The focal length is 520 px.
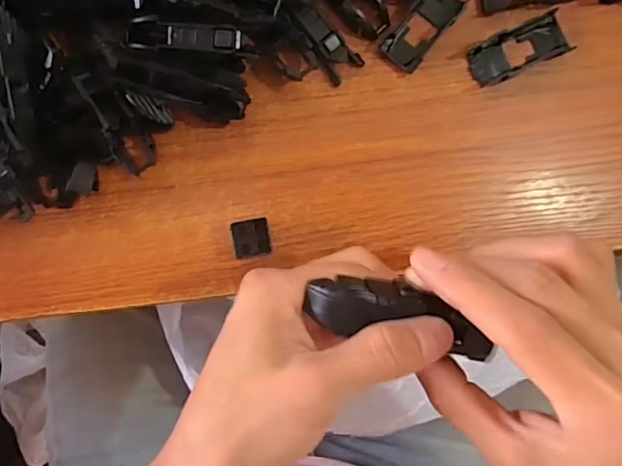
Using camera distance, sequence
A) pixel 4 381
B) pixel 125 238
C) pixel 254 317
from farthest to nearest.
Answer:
pixel 4 381 > pixel 125 238 > pixel 254 317

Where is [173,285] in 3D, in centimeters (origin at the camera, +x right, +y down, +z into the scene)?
(-7.6, 2.9, 27.9)

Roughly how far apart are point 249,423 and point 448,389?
75mm

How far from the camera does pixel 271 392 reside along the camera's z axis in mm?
175

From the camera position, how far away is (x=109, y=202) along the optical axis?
0.277 m

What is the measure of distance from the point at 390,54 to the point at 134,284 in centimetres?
18.9

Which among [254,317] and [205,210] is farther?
[205,210]

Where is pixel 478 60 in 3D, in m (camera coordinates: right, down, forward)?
(0.091, -0.095, 0.290)

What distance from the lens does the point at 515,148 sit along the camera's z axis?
0.293m

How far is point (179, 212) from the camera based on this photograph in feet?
0.916

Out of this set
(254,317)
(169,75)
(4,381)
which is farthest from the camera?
(4,381)

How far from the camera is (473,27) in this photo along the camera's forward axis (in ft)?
0.951

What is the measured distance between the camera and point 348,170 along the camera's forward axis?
0.937 feet

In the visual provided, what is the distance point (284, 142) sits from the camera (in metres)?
0.283

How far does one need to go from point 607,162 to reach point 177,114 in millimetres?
238

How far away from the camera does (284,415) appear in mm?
173

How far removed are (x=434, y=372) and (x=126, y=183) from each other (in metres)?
0.185

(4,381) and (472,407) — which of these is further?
(4,381)

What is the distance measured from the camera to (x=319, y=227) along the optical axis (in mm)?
284

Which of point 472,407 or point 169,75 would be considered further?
point 169,75

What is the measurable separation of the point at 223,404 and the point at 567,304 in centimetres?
11.8

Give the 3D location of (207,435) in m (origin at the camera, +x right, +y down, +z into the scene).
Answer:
(-0.037, 0.071, 0.179)

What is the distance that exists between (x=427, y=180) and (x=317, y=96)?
76 millimetres
